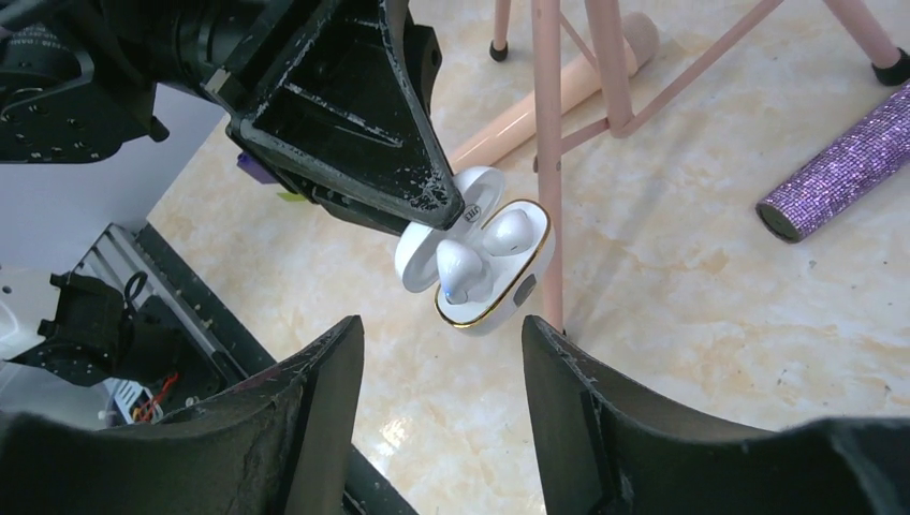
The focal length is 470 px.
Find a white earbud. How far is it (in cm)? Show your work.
Location: (510, 231)
Opposite edges: (484, 247), (531, 223)
Span in pixels = √((531 − 484)² + (247 − 223)²) = 53 px
True span ≈ 1.8 cm
Distance from the camera = focal length × true span ÷ span in pixels = 470 × 1.8 ÷ 53 = 16.0 cm
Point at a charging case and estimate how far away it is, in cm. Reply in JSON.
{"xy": [475, 317], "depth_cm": 15.9}
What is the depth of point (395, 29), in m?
0.179
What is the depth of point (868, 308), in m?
0.286
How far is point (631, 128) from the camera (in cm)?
35.9
